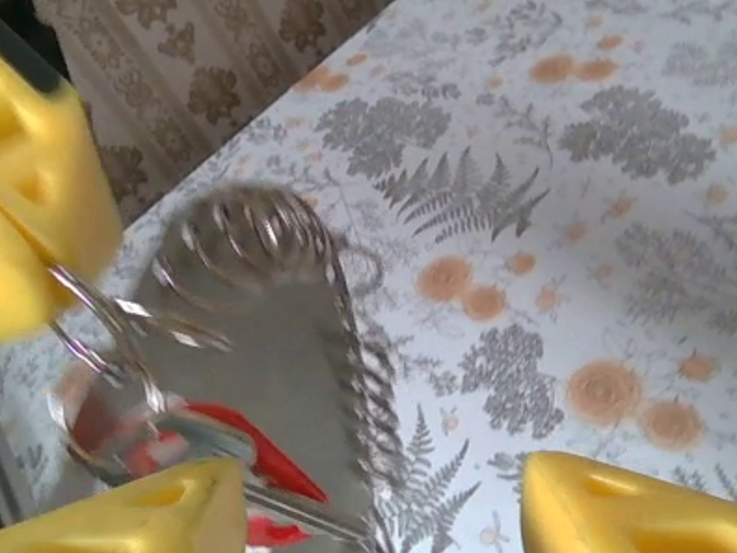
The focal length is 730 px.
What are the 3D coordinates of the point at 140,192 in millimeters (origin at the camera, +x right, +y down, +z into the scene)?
(-261, -96, 826)

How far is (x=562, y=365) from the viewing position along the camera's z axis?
44.8cm

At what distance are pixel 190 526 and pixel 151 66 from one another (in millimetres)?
774

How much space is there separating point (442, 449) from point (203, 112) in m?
0.539

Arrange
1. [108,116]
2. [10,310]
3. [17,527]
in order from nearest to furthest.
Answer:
[17,527]
[10,310]
[108,116]

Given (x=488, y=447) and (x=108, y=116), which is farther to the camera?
(x=108, y=116)

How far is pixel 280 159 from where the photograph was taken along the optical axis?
2.362ft

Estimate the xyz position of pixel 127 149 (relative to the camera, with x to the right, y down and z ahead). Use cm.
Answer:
(-26.7, -14.0, 79.6)

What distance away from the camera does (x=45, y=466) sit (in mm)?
577

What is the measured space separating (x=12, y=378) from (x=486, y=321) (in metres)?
0.442

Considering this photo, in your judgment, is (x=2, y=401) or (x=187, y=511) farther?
(x=2, y=401)

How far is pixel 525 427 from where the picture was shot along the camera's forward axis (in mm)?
433

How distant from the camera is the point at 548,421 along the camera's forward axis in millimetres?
430

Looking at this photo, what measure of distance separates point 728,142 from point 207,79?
1.827 feet

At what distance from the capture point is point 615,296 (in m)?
0.463

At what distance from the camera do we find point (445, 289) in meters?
0.525

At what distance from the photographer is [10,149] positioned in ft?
0.394

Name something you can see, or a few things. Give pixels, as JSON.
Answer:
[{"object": "small red-headed key", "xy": [261, 464]}]
